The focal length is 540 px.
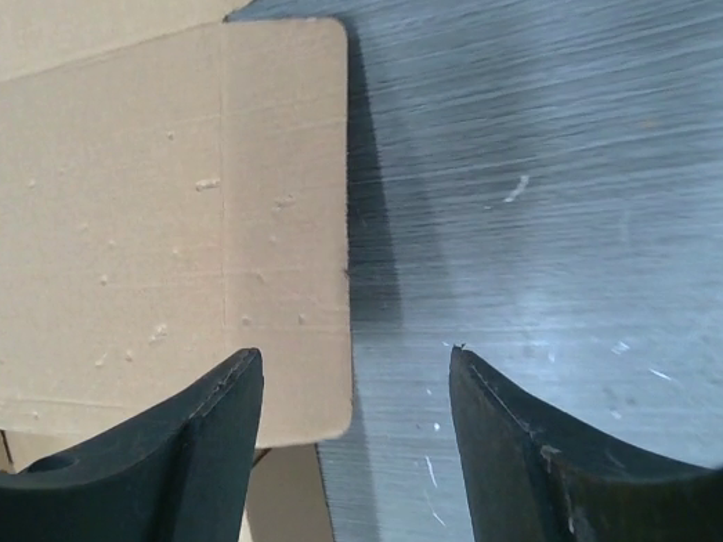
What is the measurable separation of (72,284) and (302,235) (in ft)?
0.407

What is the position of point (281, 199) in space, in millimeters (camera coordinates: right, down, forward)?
(-31, -28, 214)

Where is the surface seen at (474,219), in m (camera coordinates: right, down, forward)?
(0.045, -0.020, 0.217)

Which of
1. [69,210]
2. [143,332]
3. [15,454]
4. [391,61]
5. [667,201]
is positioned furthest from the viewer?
[15,454]

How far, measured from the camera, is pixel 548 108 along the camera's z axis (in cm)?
19.7

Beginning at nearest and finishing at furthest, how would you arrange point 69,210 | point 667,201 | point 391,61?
point 667,201
point 391,61
point 69,210

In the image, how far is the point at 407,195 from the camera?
225 mm

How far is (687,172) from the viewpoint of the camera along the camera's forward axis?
186 millimetres

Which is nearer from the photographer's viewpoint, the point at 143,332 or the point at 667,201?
the point at 667,201

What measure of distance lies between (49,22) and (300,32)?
0.458ft

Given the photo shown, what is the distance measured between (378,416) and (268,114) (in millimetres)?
146

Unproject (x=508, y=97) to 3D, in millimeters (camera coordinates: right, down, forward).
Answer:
(54, -64, 201)

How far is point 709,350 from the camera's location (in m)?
0.198

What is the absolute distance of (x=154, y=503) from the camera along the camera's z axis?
71 mm

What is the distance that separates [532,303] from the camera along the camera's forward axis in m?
0.217

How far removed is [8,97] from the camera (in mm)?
283

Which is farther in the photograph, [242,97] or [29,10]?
[29,10]

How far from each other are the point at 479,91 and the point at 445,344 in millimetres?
104

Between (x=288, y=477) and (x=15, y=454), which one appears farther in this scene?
(x=15, y=454)

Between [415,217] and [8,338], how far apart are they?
8.40 inches

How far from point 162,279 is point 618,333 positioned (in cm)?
18.8

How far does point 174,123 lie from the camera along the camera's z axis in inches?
9.30

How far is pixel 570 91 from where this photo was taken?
19.3 centimetres
